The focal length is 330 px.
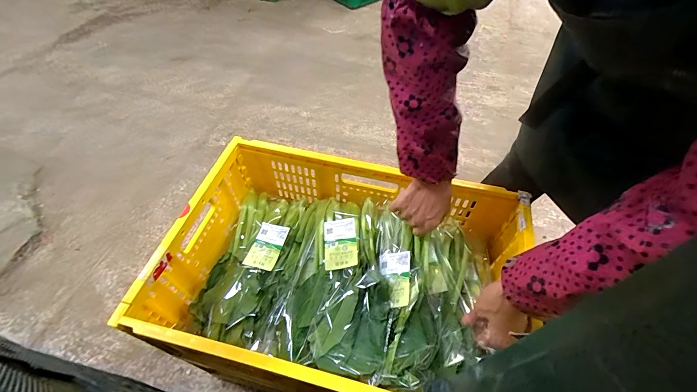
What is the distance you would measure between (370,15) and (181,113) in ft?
4.054

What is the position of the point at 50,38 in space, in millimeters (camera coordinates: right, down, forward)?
(-1728, -914, 1888)

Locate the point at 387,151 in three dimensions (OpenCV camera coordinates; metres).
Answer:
(0.154, -0.175, 1.271)

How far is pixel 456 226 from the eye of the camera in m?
0.671

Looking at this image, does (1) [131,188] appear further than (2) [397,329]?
Yes

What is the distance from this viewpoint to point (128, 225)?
1.090 meters

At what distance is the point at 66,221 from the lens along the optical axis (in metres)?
1.096

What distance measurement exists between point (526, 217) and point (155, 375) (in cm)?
91.3

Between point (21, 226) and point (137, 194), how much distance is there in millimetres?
334

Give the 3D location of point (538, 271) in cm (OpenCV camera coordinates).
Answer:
(21.6, 8.6, 37.0)

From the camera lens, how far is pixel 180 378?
799mm

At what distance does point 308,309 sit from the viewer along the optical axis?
1.777 ft

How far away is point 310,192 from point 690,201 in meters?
0.606

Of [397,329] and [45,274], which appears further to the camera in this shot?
[45,274]

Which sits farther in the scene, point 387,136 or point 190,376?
point 387,136

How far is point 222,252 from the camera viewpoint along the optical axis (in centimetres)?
68.4

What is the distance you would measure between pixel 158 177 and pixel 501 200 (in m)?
1.171

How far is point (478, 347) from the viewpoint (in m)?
0.471

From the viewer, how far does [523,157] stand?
0.657 meters

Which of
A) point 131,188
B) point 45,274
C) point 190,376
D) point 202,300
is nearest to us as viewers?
point 202,300

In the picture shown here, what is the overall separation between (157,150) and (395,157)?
0.952 metres

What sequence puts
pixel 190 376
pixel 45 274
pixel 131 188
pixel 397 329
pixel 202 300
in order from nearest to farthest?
pixel 397 329 → pixel 202 300 → pixel 190 376 → pixel 45 274 → pixel 131 188

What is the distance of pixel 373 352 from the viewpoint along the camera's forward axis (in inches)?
18.98
